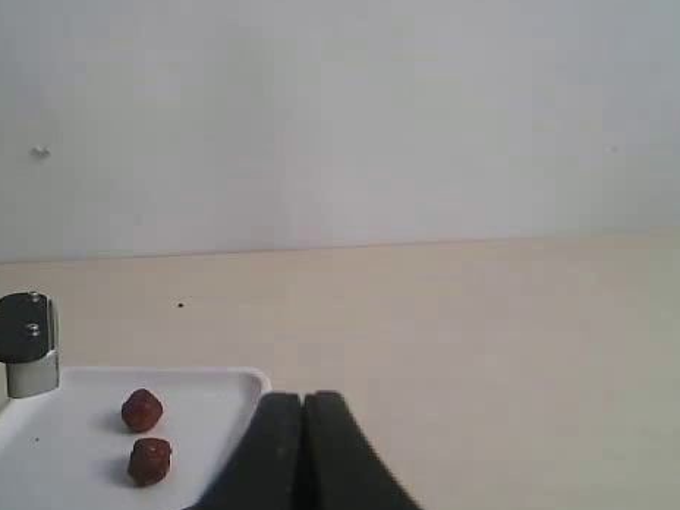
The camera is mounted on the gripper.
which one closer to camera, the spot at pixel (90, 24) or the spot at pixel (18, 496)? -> The spot at pixel (18, 496)
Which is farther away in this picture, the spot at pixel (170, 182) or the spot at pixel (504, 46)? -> The spot at pixel (170, 182)
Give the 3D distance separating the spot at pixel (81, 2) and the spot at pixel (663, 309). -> 539mm
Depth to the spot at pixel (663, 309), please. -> 554mm
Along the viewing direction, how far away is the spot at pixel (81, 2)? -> 624mm
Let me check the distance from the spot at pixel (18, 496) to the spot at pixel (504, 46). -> 489mm
